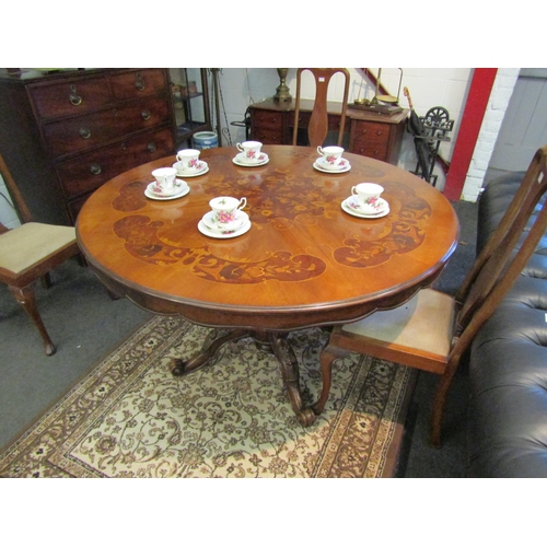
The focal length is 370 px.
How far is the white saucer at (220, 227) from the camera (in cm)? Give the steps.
Edges: (200, 222), (249, 221)
Actual size: about 14.7 cm
Size in pixels = sqrt((249 - 200)^2 + (222 - 221)^2) = 49 px
Depth = focal length * actual size / size in pixels = 370 * 14.7 / 49 = 111.0 cm
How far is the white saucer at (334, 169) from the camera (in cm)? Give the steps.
Edges: (312, 165), (351, 166)
Actual size: about 16.7 cm
Size in pixels = sqrt((351 - 312)^2 + (166 - 165)^2) = 39 px
Depth = focal length * actual size / size in pixels = 370 * 16.7 / 39 = 158.4 cm
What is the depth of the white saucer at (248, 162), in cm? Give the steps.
Edges: (232, 161), (269, 160)
Actual size: about 16.7 cm
Size in pixels = sqrt((269 - 232)^2 + (161 - 160)^2) = 37 px
Depth = focal length * actual size / size in pixels = 370 * 16.7 / 37 = 167.0 cm
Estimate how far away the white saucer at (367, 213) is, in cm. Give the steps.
Edges: (340, 206), (390, 210)
Actual size: about 16.4 cm
Size in pixels = sqrt((390 - 340)^2 + (210 - 206)^2) = 50 px
Depth = focal length * actual size / size in pixels = 370 * 16.4 / 50 = 121.4 cm
